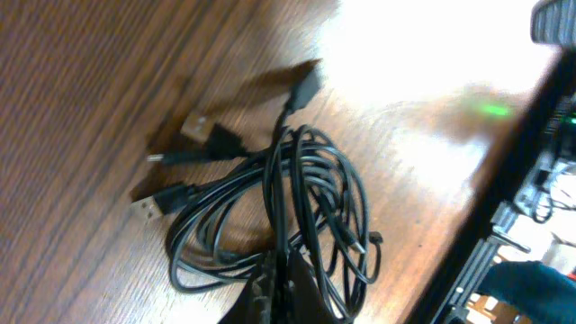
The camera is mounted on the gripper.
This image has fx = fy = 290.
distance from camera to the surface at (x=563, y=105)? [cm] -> 30.3 cm
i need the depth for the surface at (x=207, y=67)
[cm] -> 14.5 cm
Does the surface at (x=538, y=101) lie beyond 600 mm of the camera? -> No
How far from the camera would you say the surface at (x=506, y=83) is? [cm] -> 27.8 cm
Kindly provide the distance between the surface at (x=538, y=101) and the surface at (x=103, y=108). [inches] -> 16.1 in
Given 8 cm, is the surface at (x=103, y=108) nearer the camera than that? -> No
